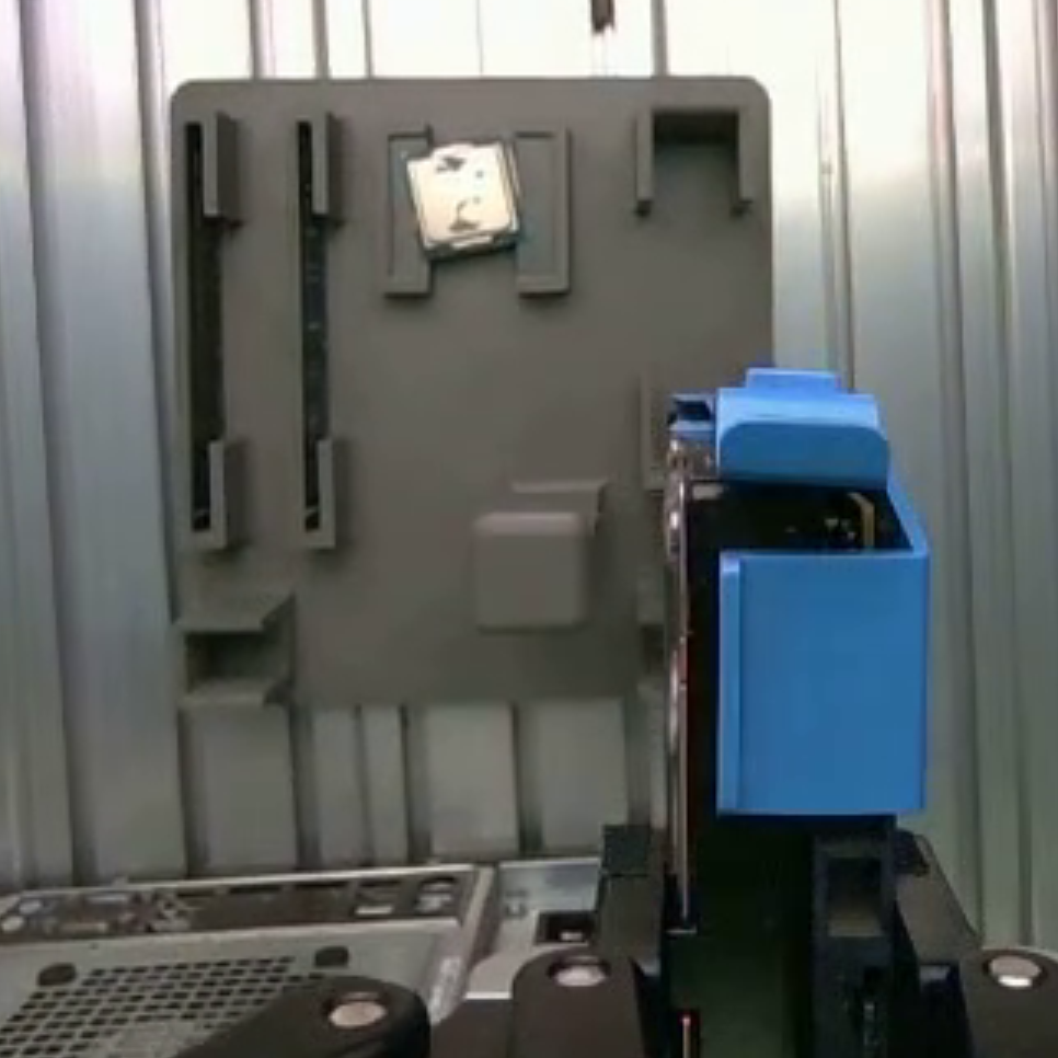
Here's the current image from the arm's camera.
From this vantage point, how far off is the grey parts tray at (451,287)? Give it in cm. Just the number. 45.1
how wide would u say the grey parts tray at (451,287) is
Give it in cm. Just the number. 16.4
